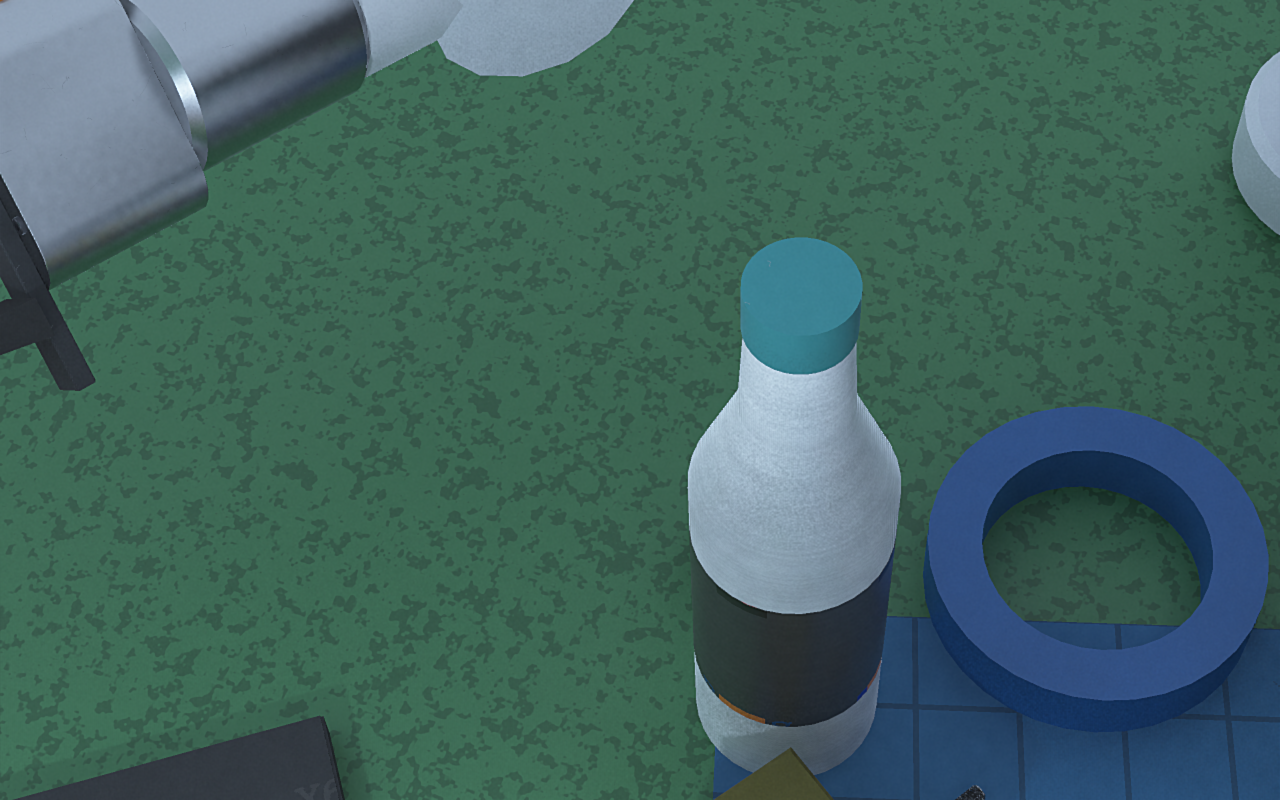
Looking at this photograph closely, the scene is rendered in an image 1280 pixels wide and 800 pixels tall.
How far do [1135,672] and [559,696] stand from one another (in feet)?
0.620

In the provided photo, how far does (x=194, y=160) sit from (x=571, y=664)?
0.229 m

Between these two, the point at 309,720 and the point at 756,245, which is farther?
the point at 756,245

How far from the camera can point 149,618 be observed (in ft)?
2.522

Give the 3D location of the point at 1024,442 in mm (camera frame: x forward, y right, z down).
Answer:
(765, 132, 15)

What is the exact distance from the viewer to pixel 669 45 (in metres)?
0.904

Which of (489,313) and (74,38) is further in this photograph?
(489,313)

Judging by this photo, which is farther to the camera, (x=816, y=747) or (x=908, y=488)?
(x=908, y=488)

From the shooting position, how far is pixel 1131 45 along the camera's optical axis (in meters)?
0.894

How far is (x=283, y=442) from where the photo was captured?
0.806 meters

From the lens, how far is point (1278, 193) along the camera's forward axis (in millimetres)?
821

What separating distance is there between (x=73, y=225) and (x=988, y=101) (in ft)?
1.345

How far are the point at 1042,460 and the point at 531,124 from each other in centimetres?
25.4

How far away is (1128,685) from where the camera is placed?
0.713 meters

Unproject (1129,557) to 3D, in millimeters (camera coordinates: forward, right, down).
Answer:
(767, 168, 54)

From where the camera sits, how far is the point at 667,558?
2.539 ft

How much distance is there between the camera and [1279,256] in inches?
32.85
